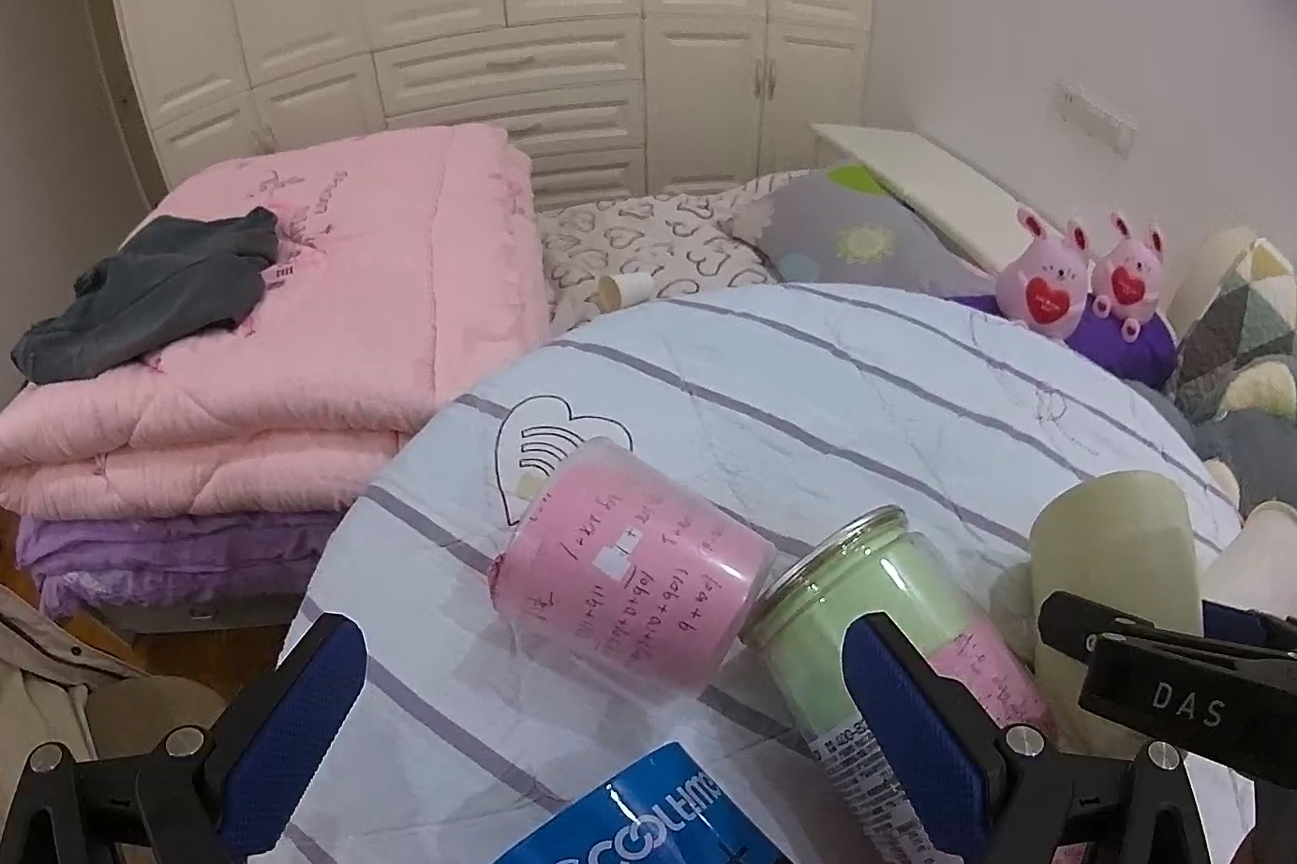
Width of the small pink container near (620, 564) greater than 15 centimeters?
no
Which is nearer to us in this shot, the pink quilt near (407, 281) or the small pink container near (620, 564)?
the small pink container
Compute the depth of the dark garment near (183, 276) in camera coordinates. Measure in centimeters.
60.2 centimeters
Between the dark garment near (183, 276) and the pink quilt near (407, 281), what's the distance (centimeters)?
32.5 centimeters
